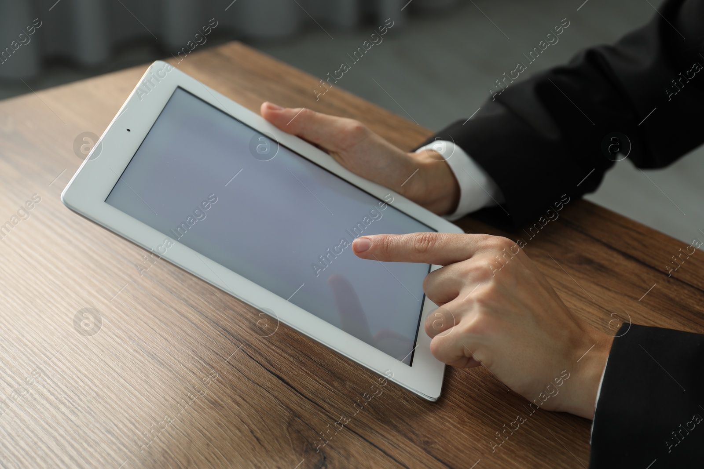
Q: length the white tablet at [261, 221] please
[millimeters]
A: It comes to about 225 mm.
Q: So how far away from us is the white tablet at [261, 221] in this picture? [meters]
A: The camera is 0.395 m from the white tablet at [261, 221].
